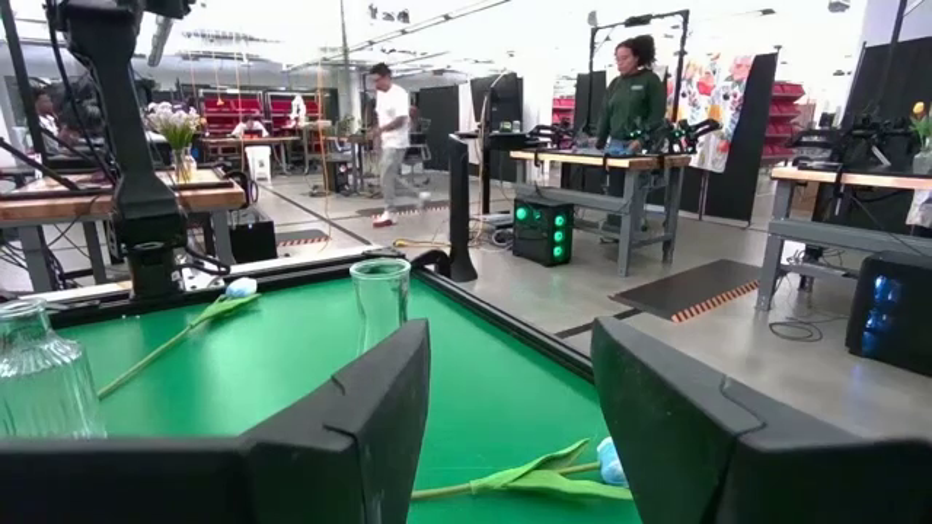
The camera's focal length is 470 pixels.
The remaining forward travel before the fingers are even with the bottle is 9 in.
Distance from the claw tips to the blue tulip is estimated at 10 in.
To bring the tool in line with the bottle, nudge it left.
